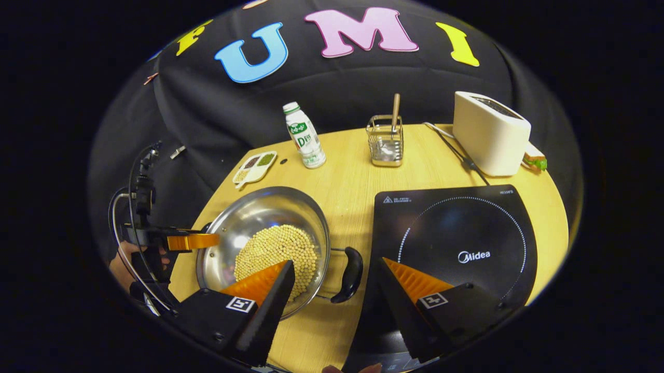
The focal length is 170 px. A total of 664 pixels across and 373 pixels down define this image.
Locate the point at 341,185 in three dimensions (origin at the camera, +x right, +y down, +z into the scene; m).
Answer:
(0.018, -0.013, 0.375)

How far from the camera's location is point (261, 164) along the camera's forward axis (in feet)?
1.76

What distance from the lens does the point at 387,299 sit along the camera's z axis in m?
0.09

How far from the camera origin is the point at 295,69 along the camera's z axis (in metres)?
0.48

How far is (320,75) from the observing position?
50.2 cm

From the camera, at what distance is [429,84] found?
45.1cm

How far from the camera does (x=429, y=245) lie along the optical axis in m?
0.17

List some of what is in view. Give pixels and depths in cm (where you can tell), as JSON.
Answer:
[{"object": "white toaster", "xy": [490, 134]}, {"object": "black induction cooktop", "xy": [456, 233], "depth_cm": 16.8}, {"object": "wooden stick", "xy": [396, 111], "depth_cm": 34.6}, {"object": "sandwich", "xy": [534, 158]}, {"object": "pot", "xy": [249, 217], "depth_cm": 30.6}]

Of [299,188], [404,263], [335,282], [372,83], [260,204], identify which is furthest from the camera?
[372,83]

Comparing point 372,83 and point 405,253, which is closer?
point 405,253

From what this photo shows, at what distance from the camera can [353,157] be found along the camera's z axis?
44.4 centimetres

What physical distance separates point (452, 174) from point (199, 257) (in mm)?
555

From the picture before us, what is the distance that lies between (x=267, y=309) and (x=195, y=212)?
49.41 inches

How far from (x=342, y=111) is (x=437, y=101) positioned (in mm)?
419

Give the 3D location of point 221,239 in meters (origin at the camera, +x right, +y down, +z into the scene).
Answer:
(-0.226, 0.112, 0.270)

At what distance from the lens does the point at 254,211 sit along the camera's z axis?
12.15 inches

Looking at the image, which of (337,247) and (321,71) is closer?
(337,247)

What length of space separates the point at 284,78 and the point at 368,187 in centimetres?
60.1
